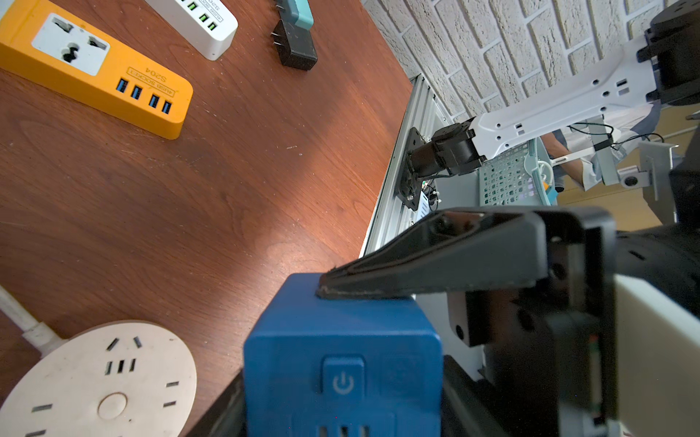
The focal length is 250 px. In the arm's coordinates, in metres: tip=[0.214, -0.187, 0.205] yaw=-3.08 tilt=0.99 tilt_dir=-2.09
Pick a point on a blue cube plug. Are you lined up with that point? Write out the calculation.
Blue cube plug: pixel (342, 362)
Spot straight below the gripper: (346, 359)
Gap right in the picture ≈ -0.021 m
Gap up in the picture ≈ 0.004 m
Picture right, in the arm's axes = (cos(yaw), sin(yaw)) = (cos(-3.08), sin(-3.08)) = (-0.998, -0.062)
Picture up, in the arm's axes = (-sin(yaw), cos(yaw)) = (0.062, -0.998)
Move = gap right × picture right + gap up × picture up = -0.021 × (-0.998, -0.062) + 0.004 × (0.062, -0.998) = (0.021, -0.003) m
Goal = tip + move = (0.214, -0.187) + (0.021, -0.003) = (0.235, -0.190) m
Distance to move = √(0.021² + (-0.003)²) = 0.021 m
Lined up (within 0.02 m)? 0.021 ≥ 0.02, so no
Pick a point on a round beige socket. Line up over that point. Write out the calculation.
Round beige socket: pixel (94, 382)
Spot straight below the gripper: (346, 359)
Gap right in the picture ≈ -0.078 m
Gap up in the picture ≈ -0.028 m
Picture right, in the arm's axes = (cos(yaw), sin(yaw)) = (cos(-3.08), sin(-3.08)) = (-0.998, -0.062)
Picture up, in the arm's axes = (-sin(yaw), cos(yaw)) = (0.062, -0.998)
Move = gap right × picture right + gap up × picture up = -0.078 × (-0.998, -0.062) + (-0.028) × (0.062, -0.998) = (0.076, 0.033) m
Goal = tip + move = (0.214, -0.187) + (0.076, 0.033) = (0.290, -0.154) m
Distance to move = √(0.076² + 0.033²) = 0.083 m
Lined up to begin with (within 0.02 m)? 0.083 ≥ 0.02, so no
